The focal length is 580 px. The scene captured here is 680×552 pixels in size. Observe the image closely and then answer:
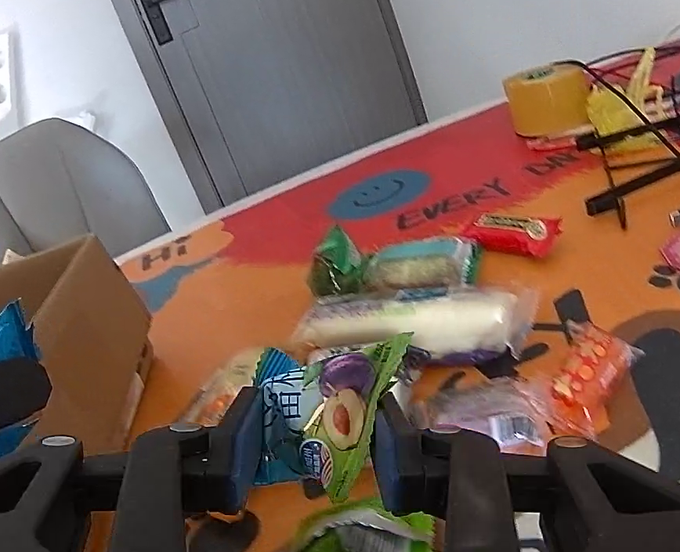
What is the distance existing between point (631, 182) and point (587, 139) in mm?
85

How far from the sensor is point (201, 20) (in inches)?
69.90

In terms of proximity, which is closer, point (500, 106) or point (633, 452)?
point (633, 452)

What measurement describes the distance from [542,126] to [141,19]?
1.639m

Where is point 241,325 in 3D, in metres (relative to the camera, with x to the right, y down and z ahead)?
(-0.068, 0.034, 0.401)

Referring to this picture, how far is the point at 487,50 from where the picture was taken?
139.2cm

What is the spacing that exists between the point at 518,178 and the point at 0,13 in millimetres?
1864

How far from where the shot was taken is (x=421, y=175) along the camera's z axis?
52.1 cm

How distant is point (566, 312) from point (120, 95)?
6.038 ft

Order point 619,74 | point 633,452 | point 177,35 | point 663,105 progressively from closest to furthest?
point 633,452
point 663,105
point 619,74
point 177,35

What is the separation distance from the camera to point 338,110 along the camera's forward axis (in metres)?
2.028

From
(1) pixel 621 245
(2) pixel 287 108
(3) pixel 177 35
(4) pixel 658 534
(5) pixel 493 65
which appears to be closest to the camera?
(4) pixel 658 534

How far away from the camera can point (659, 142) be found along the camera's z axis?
41.6 cm

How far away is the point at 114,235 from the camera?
1000 millimetres

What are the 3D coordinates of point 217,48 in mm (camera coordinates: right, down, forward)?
(-406, -763, 1826)

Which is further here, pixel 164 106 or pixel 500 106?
pixel 164 106

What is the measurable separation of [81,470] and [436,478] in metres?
0.059

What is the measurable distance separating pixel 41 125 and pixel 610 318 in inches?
40.38

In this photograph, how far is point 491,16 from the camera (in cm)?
128.9

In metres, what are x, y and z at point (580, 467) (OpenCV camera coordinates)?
(0.038, 0.030, 0.083)

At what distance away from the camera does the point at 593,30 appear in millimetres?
945

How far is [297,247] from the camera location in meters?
0.481

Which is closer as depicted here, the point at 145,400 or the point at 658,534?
the point at 658,534
